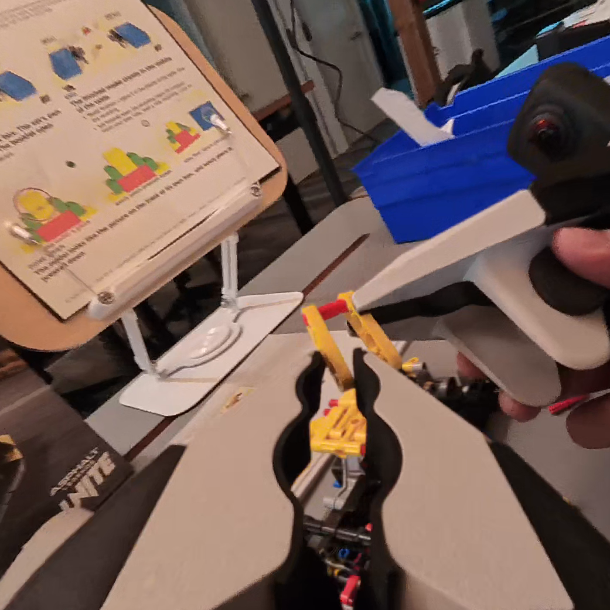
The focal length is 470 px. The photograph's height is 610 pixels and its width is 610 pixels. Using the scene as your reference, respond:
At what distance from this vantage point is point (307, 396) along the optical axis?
0.11 m

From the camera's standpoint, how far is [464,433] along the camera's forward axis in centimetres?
9.2

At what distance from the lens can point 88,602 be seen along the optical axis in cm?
6.1

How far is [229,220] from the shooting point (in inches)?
19.81

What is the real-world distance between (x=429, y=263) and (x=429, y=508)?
8.7cm

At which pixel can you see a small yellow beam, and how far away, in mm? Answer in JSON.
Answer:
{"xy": [367, 327], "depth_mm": 149}

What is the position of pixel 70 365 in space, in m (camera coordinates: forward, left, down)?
(3.173, 1.498, 0.436)

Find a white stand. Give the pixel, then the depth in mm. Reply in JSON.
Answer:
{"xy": [187, 357], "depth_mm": 587}

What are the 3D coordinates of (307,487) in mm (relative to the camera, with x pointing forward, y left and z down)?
(298, -2, 123)

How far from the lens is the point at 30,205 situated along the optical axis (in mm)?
443

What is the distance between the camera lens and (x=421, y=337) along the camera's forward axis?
0.17m

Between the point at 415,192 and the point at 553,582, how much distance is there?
1.697ft

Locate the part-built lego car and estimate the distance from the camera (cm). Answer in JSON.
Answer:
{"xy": [338, 428], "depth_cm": 23.8}

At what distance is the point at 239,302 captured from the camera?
0.68 metres

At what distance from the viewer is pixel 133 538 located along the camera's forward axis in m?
0.07
